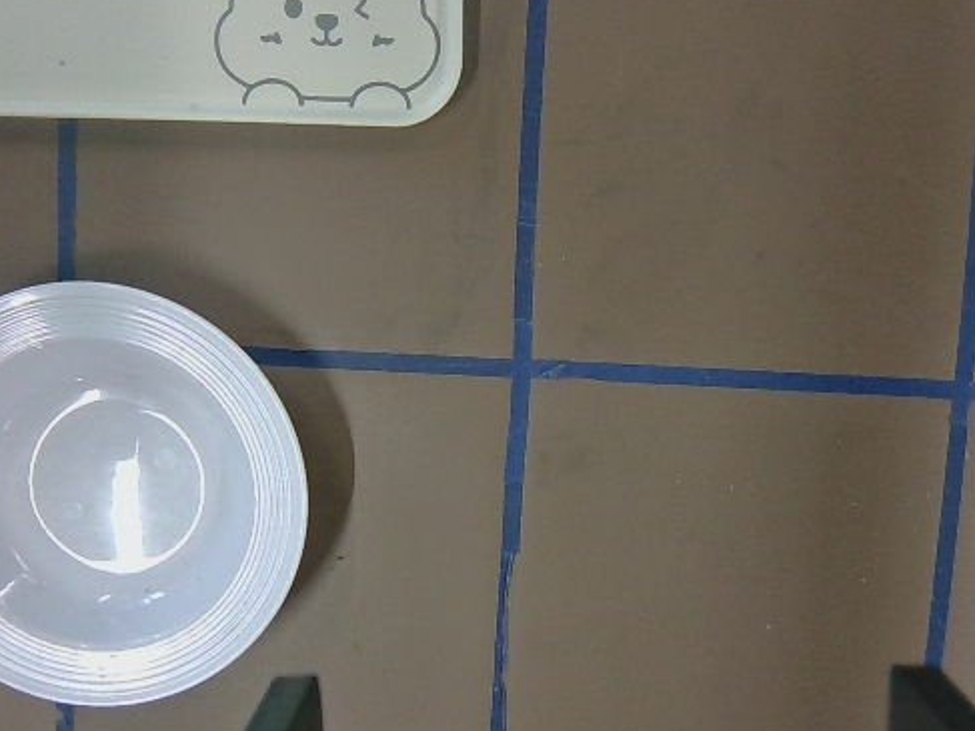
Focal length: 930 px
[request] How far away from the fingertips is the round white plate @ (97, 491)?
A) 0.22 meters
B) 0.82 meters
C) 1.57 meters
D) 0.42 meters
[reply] D
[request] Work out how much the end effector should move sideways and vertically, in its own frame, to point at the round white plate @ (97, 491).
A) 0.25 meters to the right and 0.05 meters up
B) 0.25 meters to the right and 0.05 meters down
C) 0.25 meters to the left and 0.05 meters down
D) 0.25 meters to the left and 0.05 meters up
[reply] C
